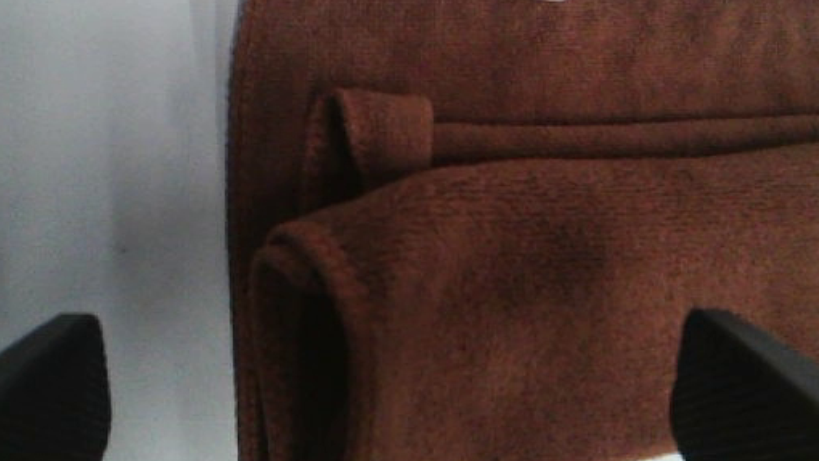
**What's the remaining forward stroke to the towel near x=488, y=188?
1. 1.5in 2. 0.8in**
1. 1.5in

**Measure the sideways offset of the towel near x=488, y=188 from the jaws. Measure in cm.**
1.9cm to the right

